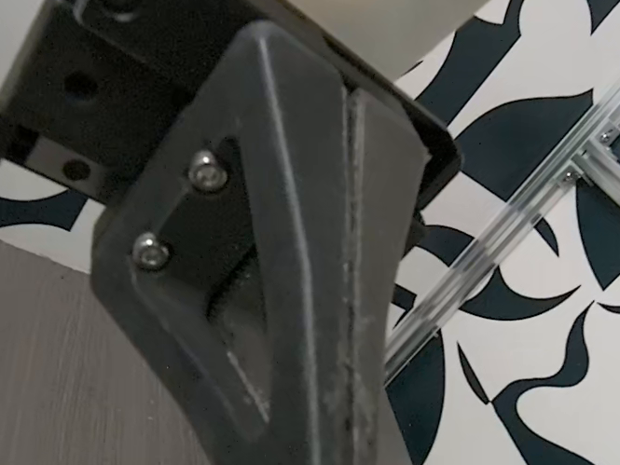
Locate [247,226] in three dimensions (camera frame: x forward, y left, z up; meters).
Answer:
(0.123, 0.012, 0.001)

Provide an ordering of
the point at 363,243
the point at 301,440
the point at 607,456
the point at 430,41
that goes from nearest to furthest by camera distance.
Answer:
the point at 301,440 → the point at 363,243 → the point at 430,41 → the point at 607,456

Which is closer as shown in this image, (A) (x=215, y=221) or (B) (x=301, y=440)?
(B) (x=301, y=440)

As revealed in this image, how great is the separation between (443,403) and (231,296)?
29.41 inches

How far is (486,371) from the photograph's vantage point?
0.789 metres

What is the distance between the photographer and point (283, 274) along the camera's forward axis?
0.322 feet

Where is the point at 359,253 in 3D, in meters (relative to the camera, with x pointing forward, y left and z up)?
(0.105, -0.008, -0.004)

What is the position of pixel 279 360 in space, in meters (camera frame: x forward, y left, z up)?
(0.095, 0.005, -0.018)

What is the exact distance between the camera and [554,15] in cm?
70.5

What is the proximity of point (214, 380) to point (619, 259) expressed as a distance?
0.697 m

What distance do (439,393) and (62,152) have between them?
0.767 meters

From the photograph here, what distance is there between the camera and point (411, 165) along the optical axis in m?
0.128

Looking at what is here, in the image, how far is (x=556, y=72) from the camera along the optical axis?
74.3 centimetres

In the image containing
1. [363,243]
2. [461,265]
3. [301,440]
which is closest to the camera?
[301,440]

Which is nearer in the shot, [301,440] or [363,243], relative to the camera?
[301,440]

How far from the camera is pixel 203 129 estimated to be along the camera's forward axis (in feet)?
0.386

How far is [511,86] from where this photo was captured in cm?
74.1

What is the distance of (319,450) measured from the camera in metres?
0.085

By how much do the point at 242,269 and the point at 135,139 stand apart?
0.110 ft

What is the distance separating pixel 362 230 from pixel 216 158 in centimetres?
2.9

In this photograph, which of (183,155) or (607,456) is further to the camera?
(607,456)

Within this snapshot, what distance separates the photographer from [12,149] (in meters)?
0.140

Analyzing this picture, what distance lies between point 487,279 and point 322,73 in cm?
77.4
